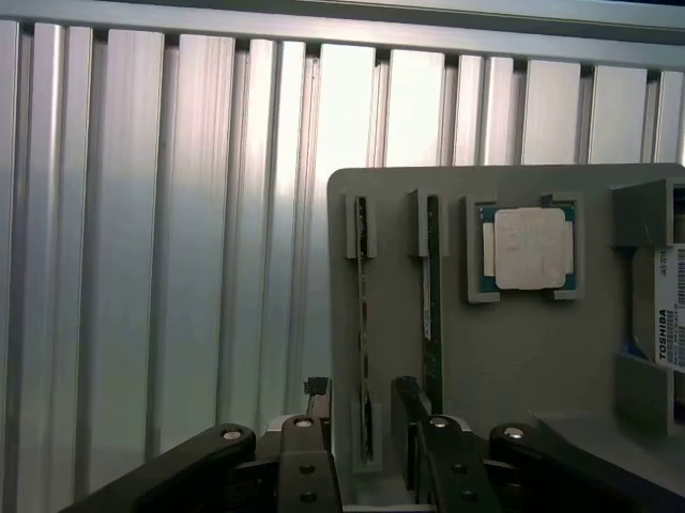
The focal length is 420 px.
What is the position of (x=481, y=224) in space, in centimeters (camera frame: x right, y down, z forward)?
(7.4, -2.0, 22.4)

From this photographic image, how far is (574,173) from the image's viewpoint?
0.775ft

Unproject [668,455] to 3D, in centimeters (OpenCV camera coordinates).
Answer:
(18.9, 11.2, 24.1)

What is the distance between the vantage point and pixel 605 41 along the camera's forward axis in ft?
0.796

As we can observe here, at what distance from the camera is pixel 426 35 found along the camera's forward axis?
239 millimetres

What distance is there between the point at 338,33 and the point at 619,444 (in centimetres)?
26.2

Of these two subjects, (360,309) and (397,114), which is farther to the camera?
(397,114)

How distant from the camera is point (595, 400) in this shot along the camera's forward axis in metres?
0.238

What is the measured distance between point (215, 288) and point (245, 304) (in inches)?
0.76

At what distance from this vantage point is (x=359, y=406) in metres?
0.224

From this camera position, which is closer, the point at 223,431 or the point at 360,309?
the point at 223,431

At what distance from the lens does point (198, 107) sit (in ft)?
0.778

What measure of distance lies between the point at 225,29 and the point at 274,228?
0.379 ft

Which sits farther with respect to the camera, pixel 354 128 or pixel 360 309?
pixel 354 128

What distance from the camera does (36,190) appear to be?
23.6cm

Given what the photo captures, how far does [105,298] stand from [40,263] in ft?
0.138

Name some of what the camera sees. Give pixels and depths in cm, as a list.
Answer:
- square silver processor [528, 248]: 22.2 cm
- grey holder [514, 353]: 23.6 cm
- hard drive [664, 310]: 20.8 cm
- outer ram [362, 321]: 21.5 cm

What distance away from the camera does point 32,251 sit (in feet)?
0.775
